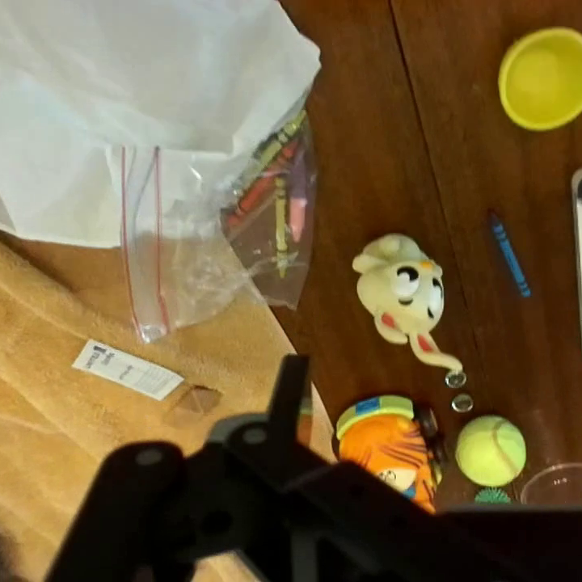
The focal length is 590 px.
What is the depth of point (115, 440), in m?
0.532
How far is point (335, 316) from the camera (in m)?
0.492
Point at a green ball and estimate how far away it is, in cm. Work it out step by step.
Position in the image: (492, 447)
Endpoints: (465, 426), (515, 476)
Size in pixels = √((515 − 465)² + (476 − 426)²) = 71 px
Physical size ≈ 6.1 cm
Distance = focal length × physical size / size in pixels = 590 × 6.1 / 71 = 50.7 cm
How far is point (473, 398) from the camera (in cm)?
55.1
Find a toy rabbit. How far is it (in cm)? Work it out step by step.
Position in the image: (399, 281)
Endpoints: (372, 315), (443, 299)
Size in pixels = √((443 − 372)² + (315 − 299)²) = 73 px
Physical size ≈ 4.7 cm
Distance = focal length × physical size / size in pixels = 590 × 4.7 / 73 = 38.0 cm
